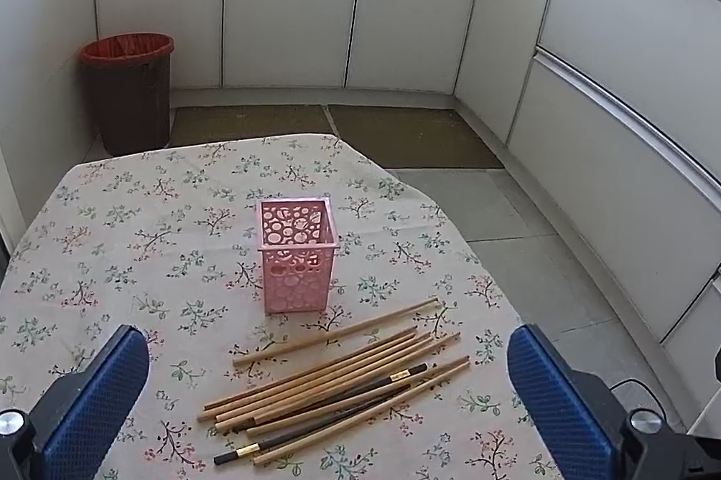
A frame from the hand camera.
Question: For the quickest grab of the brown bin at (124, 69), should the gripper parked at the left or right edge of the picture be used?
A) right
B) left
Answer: B

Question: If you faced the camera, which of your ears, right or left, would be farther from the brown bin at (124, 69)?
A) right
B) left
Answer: B

